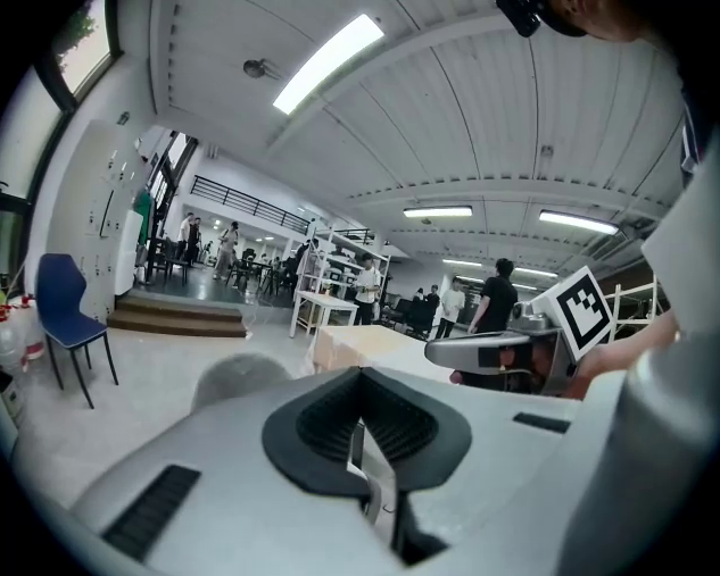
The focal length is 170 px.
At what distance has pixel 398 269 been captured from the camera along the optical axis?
207.08 inches

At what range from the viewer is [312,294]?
8.201 feet

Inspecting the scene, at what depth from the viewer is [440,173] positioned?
202.6cm

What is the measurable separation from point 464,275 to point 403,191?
3582 millimetres

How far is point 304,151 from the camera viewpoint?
2130 mm

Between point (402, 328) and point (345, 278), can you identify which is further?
point (402, 328)

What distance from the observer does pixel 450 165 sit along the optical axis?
181.3 centimetres

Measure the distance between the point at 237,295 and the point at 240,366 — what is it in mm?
3153

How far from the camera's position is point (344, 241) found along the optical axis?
313.6 centimetres

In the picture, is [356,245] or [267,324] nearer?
[267,324]

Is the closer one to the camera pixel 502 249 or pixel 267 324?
pixel 267 324

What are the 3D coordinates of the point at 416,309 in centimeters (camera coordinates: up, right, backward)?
(-55.3, 144.6, -423.1)

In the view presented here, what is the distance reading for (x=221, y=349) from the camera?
157.9 cm

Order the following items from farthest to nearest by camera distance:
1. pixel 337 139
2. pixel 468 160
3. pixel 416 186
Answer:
pixel 416 186 > pixel 337 139 > pixel 468 160

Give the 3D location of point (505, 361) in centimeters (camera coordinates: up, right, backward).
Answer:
(-6.8, 13.3, -12.2)

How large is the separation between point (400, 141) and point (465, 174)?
1.003 metres

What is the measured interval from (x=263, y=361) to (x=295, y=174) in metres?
3.213

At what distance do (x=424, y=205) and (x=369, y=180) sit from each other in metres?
1.097

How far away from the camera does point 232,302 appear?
2412 millimetres

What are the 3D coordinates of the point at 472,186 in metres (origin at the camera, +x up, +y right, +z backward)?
(1.420, 1.580, -1.943)

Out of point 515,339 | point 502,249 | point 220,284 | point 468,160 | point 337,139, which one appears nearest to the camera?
point 515,339

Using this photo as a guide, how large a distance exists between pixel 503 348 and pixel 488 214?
3.633m

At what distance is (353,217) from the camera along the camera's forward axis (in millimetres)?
3830
